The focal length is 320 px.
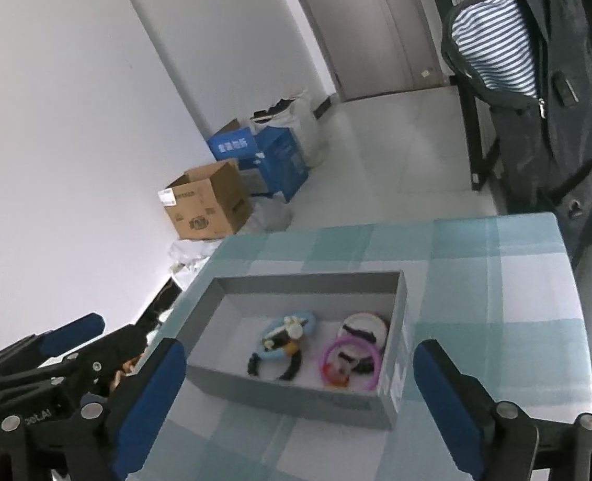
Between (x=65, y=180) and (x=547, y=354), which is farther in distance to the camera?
(x=65, y=180)

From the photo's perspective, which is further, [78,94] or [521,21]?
[78,94]

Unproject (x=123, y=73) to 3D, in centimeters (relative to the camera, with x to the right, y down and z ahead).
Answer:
(-65.2, -63.8, 97.6)

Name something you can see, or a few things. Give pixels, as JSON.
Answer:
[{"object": "pink ring", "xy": [350, 362]}]

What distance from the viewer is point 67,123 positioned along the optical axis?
82.2cm

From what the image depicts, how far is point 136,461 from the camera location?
6.1 centimetres

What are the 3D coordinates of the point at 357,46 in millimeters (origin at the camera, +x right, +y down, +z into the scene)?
(455, -1455, 2074)

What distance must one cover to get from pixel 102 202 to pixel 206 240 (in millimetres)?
404

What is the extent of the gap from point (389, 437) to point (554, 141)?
35.5 centimetres

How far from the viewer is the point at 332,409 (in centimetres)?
18.4

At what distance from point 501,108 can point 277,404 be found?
1.334ft

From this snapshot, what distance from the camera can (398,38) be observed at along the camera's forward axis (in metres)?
1.902

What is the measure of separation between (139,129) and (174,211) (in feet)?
1.151

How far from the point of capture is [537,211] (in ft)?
1.092

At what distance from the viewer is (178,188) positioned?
41.22 inches

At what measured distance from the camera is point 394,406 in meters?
0.186

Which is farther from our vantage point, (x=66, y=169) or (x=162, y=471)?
(x=66, y=169)

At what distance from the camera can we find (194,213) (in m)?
1.086
